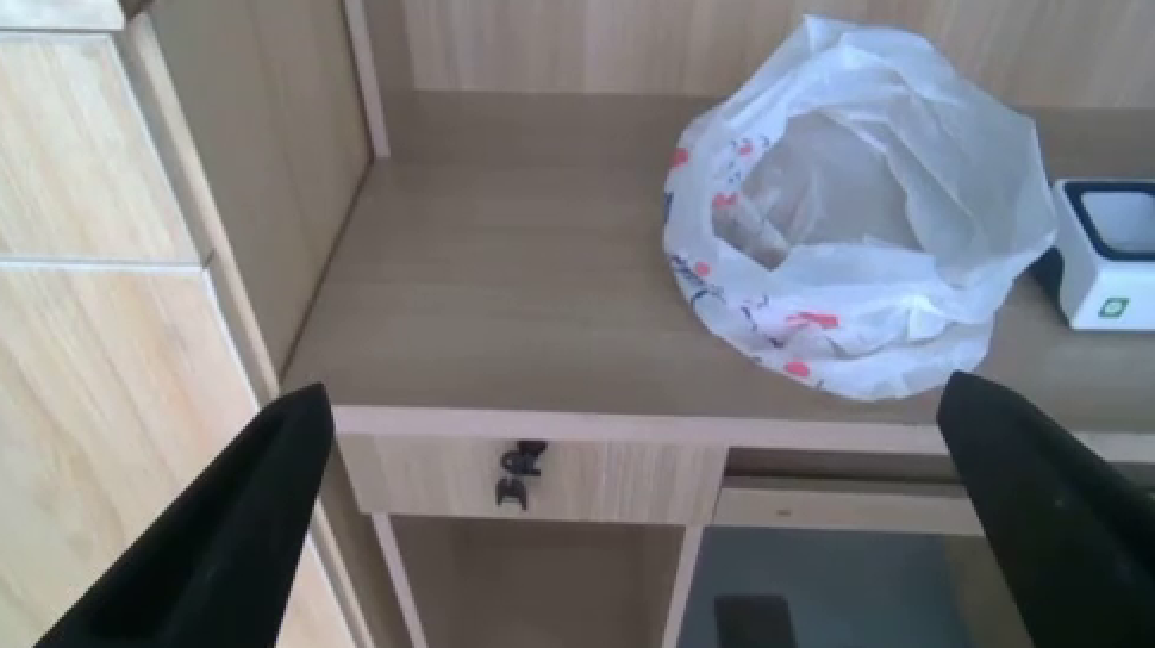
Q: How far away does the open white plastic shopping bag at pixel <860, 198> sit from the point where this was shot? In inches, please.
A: 26.5 inches
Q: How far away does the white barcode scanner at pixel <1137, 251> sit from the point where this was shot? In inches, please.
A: 22.6 inches
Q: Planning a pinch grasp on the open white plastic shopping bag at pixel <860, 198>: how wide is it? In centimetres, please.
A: 26.6 centimetres
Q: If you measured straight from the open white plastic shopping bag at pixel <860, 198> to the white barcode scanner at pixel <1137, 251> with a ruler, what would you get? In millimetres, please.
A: 205 millimetres
